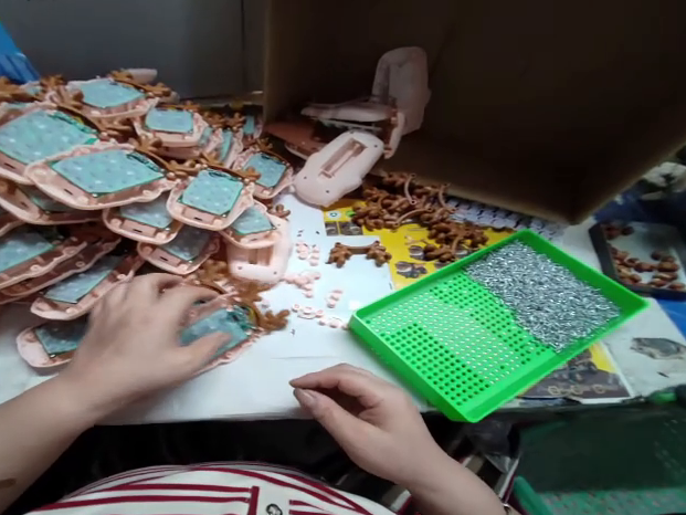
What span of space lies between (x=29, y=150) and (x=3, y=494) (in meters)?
0.311

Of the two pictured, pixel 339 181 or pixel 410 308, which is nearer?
pixel 410 308

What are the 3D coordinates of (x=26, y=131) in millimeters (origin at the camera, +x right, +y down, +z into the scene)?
(-242, -128, 264)

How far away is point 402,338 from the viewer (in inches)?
13.23

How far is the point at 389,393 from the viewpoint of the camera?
8.98 inches

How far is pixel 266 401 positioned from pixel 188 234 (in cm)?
21.8

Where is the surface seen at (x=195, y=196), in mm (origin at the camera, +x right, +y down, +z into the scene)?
(-131, -72, 317)

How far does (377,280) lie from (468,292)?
0.092 meters

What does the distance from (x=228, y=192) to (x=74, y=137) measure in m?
0.134

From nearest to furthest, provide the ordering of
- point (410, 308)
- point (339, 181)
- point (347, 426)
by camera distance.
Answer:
point (347, 426) < point (410, 308) < point (339, 181)

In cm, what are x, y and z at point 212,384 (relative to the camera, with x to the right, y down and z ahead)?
(-11.2, 14.4, 27.4)

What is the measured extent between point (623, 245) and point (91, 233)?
22.53 inches

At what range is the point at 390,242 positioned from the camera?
1.455ft

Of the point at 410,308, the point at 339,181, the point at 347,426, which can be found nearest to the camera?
the point at 347,426

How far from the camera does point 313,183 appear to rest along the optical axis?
1.486 feet

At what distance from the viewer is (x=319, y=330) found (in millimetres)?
337

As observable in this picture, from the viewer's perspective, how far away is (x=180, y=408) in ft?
0.854

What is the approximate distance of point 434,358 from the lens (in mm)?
327

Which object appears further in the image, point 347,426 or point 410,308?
point 410,308

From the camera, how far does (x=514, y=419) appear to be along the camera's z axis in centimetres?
42.5

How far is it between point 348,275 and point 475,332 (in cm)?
14.3

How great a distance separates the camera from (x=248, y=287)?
12.17 inches
